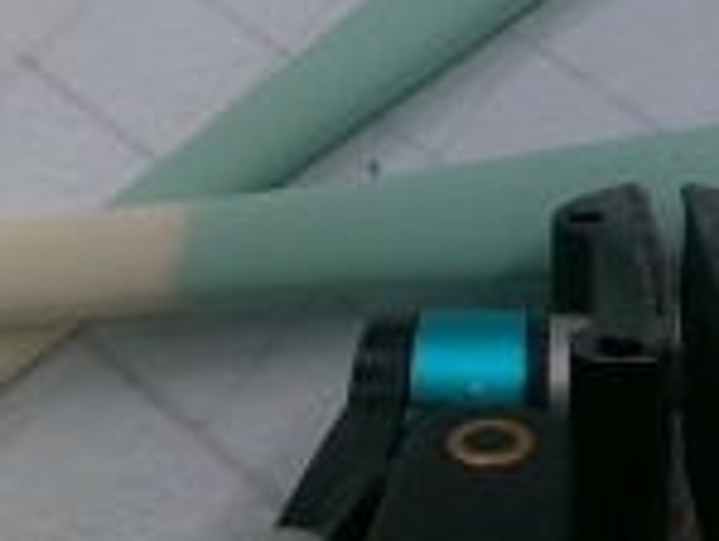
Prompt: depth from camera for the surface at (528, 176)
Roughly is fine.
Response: 10cm.

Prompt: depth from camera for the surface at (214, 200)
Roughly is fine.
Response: 11cm.

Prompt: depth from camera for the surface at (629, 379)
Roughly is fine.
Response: 7cm.

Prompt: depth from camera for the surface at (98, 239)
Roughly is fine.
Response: 11cm.

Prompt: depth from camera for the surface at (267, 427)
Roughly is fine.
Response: 11cm.

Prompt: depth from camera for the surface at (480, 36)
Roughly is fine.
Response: 12cm.

